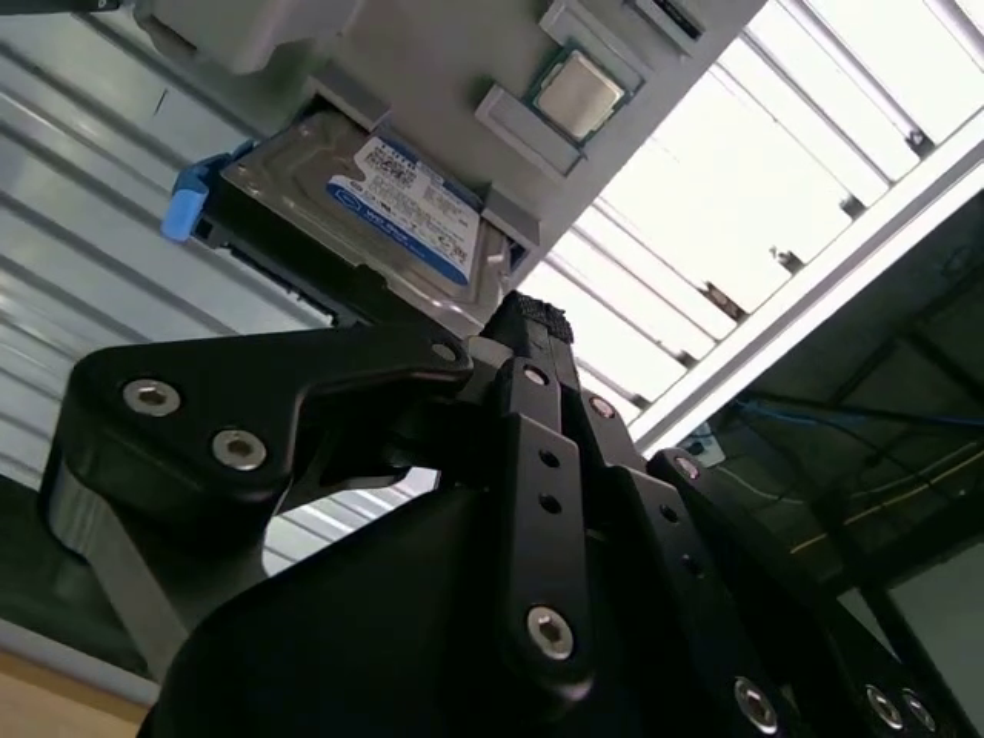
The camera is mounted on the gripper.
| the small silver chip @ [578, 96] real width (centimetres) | 3.4 |
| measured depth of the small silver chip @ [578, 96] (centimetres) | 28.0 |
